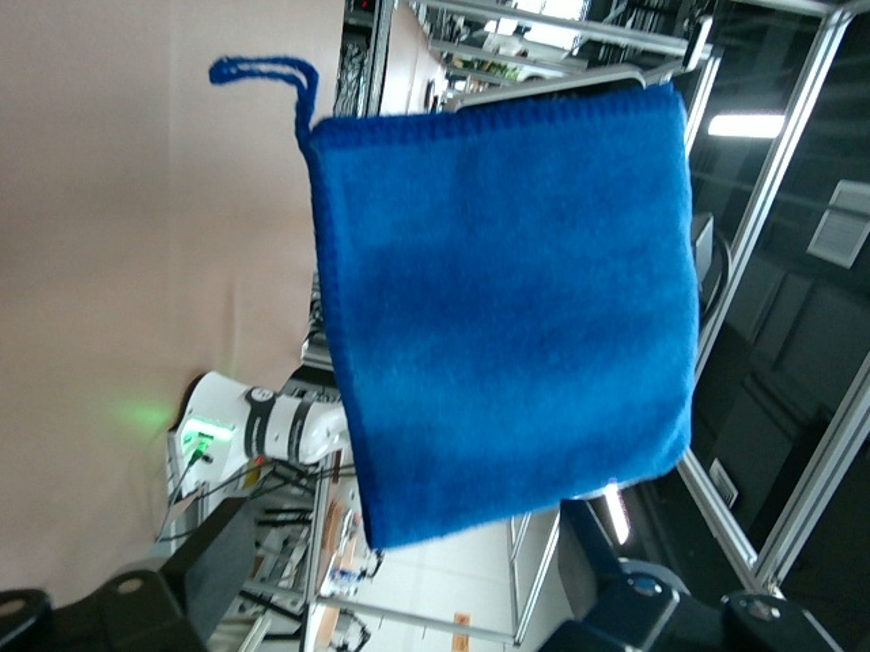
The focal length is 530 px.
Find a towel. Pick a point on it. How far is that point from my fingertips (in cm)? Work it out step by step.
Where the fingertips would meet: at (406, 530), depth ≈ 16.4 cm
Towel: at (503, 313), depth ≈ 16.8 cm
Ahead = object depth - fingertip depth = 16.8 - 16.4 = 0.4 cm
Right of the fingertips ≈ 3.1 cm
Down from the fingertips ≈ -6.8 cm
Distance = √(ahead² + right² + down²) = √(0.4² + 3.1² + (-6.8)²) = 7.5 cm
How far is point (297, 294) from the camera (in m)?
1.42
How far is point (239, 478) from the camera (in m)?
1.10
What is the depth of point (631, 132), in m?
0.17
